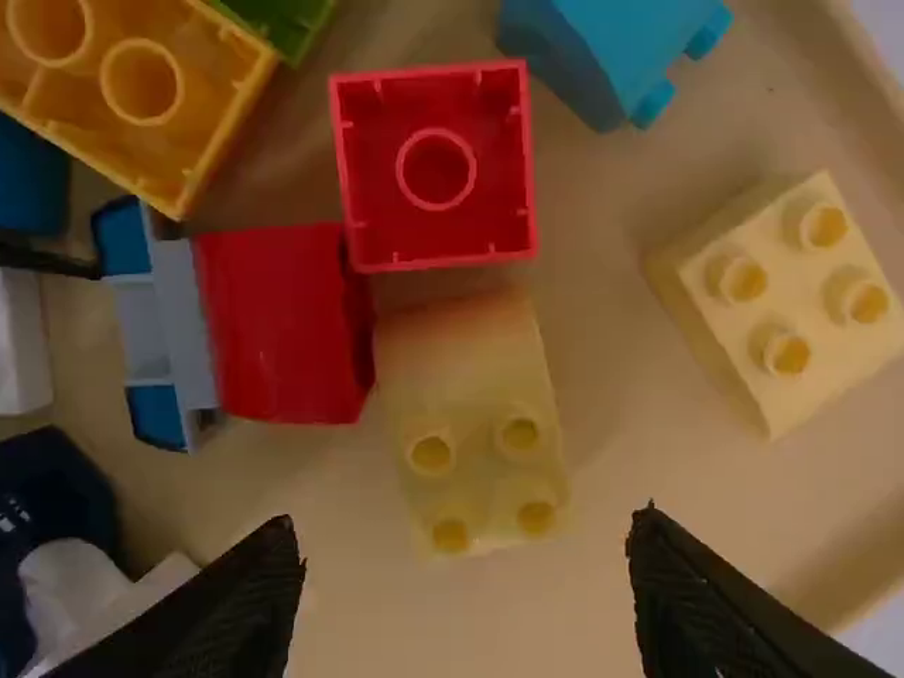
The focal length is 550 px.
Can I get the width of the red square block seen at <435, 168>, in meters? Approx. 0.032 meters
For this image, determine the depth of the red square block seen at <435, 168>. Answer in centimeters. Approx. 9.6 centimeters
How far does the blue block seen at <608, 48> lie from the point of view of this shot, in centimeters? Approx. 8.7 centimeters
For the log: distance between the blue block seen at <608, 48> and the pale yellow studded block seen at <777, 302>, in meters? Approx. 0.055 meters
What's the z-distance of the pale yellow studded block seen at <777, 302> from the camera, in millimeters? Approx. 102 millimeters
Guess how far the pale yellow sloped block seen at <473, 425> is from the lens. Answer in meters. Approx. 0.101 meters
